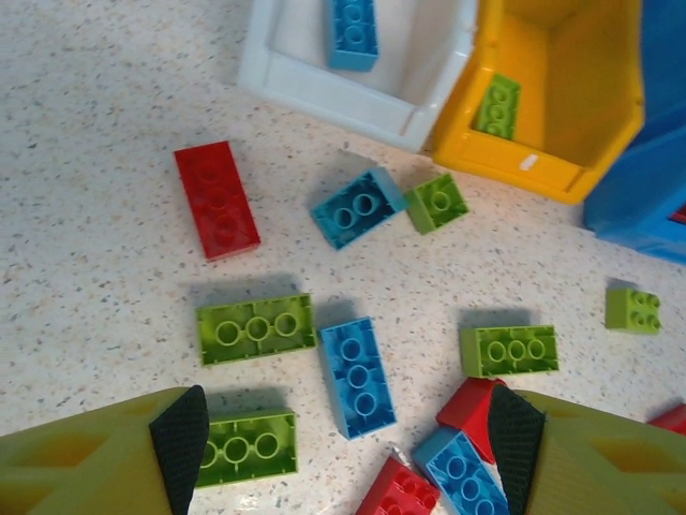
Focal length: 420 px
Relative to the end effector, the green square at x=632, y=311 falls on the right.
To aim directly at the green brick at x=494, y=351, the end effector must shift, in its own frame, down.
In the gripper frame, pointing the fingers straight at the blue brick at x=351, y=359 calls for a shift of 0.1 cm to the right and 8.9 cm down.
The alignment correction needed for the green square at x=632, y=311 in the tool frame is 21.6 cm to the right and 10.7 cm down.
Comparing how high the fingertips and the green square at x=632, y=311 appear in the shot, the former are lower.
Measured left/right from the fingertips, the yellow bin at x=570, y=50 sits 17.4 cm to the right.
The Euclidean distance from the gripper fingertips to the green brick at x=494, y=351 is 21.2 cm.
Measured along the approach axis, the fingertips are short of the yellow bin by 30.2 cm.
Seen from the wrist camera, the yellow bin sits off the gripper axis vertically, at 6.9 cm up.
